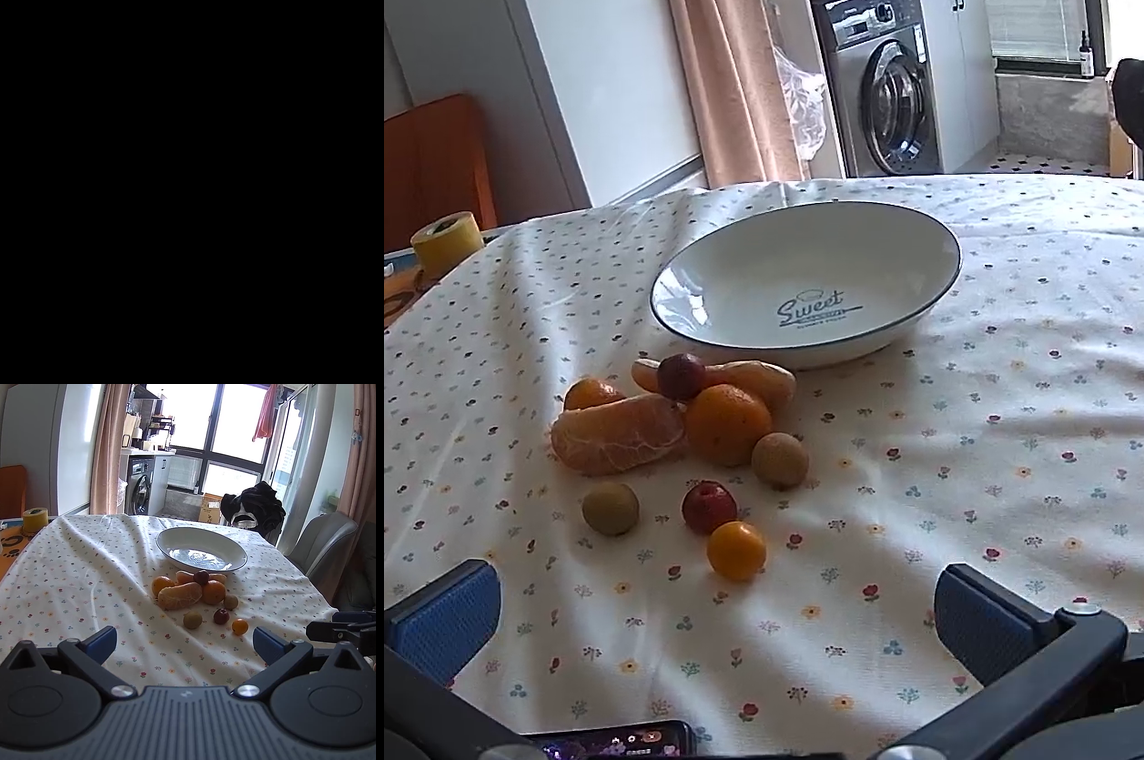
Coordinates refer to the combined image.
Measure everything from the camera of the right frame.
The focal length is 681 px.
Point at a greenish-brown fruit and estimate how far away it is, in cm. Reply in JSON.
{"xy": [610, 508], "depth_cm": 32.6}
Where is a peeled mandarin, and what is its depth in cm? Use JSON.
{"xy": [618, 434], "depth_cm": 35.5}
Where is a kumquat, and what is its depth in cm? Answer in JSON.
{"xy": [736, 550], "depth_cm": 28.5}
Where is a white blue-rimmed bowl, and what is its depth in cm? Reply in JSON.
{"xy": [741, 277], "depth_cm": 49.7}
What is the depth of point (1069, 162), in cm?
244.7
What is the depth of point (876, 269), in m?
0.46
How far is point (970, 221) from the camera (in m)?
0.52
